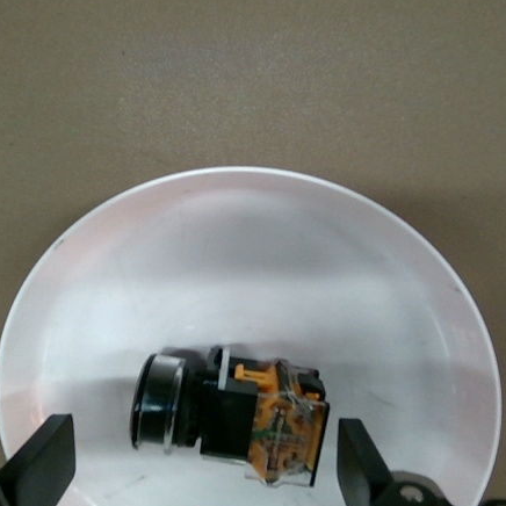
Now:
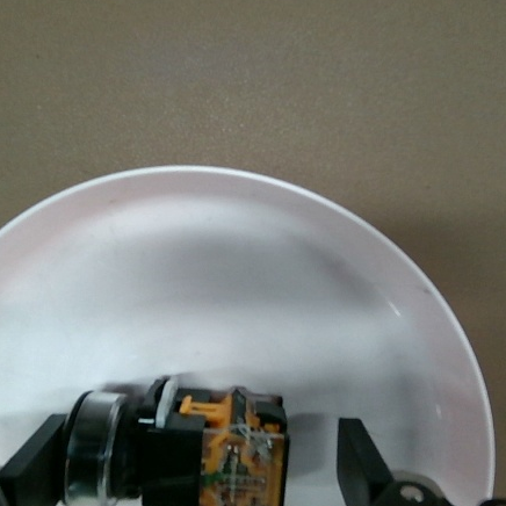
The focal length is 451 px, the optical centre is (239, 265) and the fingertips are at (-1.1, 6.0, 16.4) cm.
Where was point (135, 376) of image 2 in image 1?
[192, 343]
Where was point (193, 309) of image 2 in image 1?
[247, 288]
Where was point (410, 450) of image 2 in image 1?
[425, 423]
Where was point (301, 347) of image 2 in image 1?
[337, 326]
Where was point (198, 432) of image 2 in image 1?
[253, 395]
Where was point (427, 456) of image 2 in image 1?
[440, 430]
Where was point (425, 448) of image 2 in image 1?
[439, 422]
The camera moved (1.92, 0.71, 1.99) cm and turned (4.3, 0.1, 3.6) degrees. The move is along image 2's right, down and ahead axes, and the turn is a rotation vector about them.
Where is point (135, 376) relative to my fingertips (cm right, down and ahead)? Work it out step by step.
Same point in image 1: (192, 343)
Lens distortion: small
Without the rotation = (192, 343) rotated by (-4.3, -0.1, -3.6) degrees = (197, 381)
Parallax in x = 197 - 135 = 62 px
Pixels from centre = 197 - 239 = -42 px
Depth = (focal length × move right - pixels from centre × move ahead) / parallax = (451 × 1.92 - (-42) × 1.99) / 62 = (865.92 - (-83.58)) / 62 = 949.5 / 62 = 15.3 cm
Right of the camera = (x - centre x) × depth / focal length = (135 - 239) × 15.3 / 451 = -3.5 cm
Down from the camera = (y - centre y) × depth / focal length = (376 - 265) × 15.3 / 451 = 3.8 cm
From the fingertips = (right, down, depth) - fingertips = (-3.5, 3.8, 15.3) - (-1.1, 6.0, 16.4) = (-2.4, -2.2, -1.1) cm
Between the fingers? no
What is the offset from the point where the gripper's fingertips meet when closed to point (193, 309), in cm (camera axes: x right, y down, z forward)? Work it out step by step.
Same point in image 1: (247, 288)
Lens distortion: small
Without the rotation = (247, 288) rotated by (-4.3, -0.1, -3.6) degrees = (249, 322)
Parallax in x = 249 - 193 = 56 px
Pixels from centre = 249 - 239 = 10 px
Depth = (focal length × move right - pixels from centre × move ahead) / parallax = (451 × 1.92 - 10 × 1.99) / 56 = (865.92 - 19.9) / 56 = 846.02 / 56 = 15.1 cm
Right of the camera = (x - centre x) × depth / focal length = (193 - 239) × 15.1 / 451 = -1.5 cm
Down from the camera = (y - centre y) × depth / focal length = (309 - 265) × 15.1 / 451 = 1.5 cm
From the fingertips = (right, down, depth) - fingertips = (-1.5, 1.5, 15.1) - (-1.1, 6.0, 16.4) = (-0.4, -4.5, -1.3) cm
Between the fingers? no
